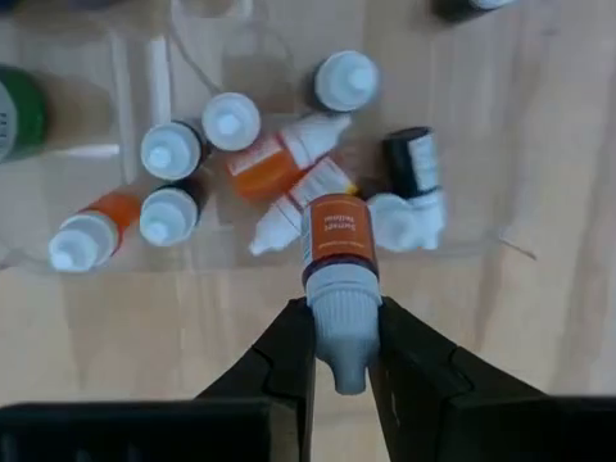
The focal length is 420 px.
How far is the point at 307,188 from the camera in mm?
167

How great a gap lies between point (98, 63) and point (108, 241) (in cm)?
6.7

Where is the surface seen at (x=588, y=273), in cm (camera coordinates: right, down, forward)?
(13.5, 2.1, 20.2)

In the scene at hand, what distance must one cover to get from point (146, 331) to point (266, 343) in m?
0.129

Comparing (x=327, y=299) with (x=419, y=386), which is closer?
(x=419, y=386)

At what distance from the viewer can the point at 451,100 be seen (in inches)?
6.75

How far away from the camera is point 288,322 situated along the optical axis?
0.088m

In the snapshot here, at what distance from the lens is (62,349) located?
0.183m

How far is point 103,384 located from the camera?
0.190 meters

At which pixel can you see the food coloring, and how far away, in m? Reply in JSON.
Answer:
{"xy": [200, 158], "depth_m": 0.162}

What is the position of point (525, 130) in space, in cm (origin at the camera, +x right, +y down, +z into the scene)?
(9.3, -4.3, 17.9)

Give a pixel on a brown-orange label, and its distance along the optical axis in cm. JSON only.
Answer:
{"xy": [342, 244], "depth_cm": 10.1}

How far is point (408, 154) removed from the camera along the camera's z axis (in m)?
0.160

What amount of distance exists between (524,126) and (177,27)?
5.74 inches

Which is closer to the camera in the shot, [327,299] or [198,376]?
[327,299]

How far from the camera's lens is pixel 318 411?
20.7cm

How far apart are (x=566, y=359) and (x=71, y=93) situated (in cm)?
26.0

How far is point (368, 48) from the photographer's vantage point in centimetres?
16.2
